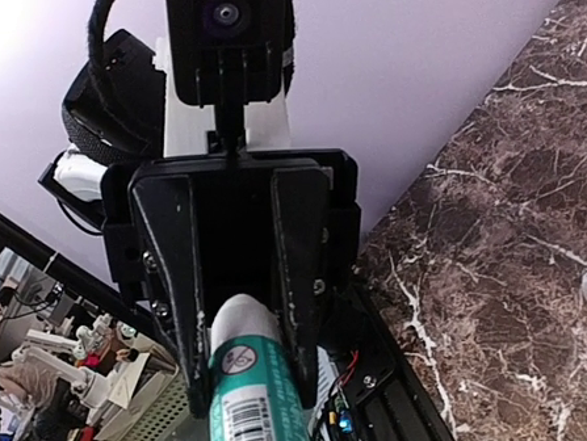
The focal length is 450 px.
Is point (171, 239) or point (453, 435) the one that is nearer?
point (171, 239)

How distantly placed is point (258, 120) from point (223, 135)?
1.5 cm

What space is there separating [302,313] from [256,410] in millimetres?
34

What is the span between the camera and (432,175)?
2.058 feet

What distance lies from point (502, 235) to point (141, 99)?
0.386 meters

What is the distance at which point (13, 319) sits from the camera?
2.664 feet

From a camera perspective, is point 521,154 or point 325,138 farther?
point 325,138

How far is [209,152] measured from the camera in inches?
6.85

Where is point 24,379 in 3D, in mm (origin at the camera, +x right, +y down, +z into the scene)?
(-1950, 1141, 2714)

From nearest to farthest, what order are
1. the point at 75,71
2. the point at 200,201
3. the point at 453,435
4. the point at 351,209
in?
the point at 200,201
the point at 351,209
the point at 453,435
the point at 75,71

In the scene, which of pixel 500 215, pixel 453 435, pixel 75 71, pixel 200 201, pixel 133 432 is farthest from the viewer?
pixel 133 432

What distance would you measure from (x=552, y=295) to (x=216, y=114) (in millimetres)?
337

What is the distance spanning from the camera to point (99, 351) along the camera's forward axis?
1.176m

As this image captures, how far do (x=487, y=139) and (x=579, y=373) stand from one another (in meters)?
0.361

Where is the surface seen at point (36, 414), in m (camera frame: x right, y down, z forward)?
(-1.892, 1.413, 2.722)

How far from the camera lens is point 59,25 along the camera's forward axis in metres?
0.540

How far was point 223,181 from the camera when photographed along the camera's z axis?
155 millimetres

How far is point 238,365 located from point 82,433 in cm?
299.4

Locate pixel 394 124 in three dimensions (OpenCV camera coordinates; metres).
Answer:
(0.153, -0.146, 0.658)

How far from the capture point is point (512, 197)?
465 mm

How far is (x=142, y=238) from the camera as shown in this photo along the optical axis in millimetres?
141

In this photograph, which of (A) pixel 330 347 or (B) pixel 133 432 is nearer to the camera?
(A) pixel 330 347

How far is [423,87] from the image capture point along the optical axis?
648 millimetres
